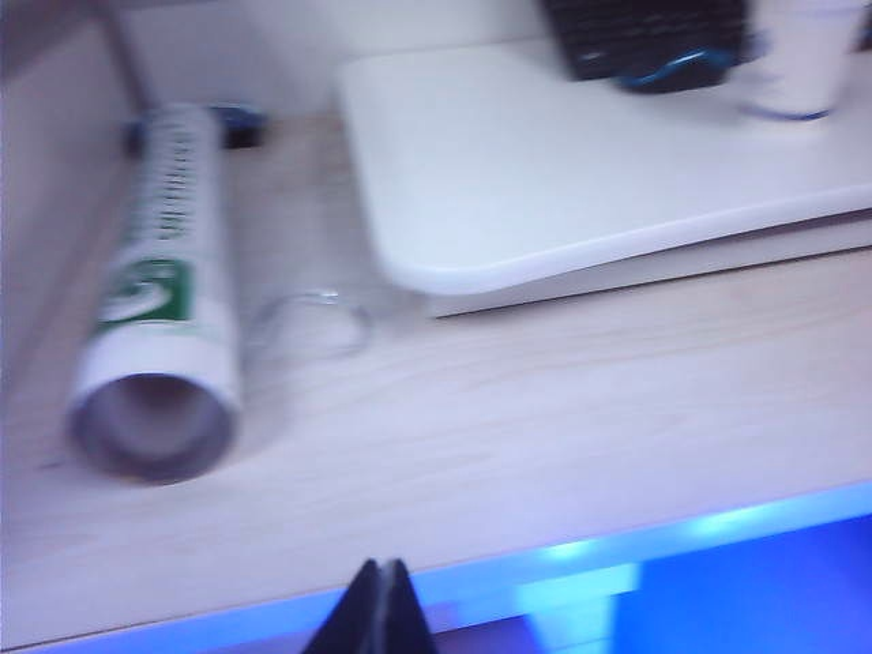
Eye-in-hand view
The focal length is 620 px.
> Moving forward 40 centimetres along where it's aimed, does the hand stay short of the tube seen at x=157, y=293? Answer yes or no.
No
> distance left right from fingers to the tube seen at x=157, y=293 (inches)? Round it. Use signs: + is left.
5
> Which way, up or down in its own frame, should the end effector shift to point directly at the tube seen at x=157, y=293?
down
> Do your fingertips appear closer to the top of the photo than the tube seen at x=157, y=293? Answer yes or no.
No
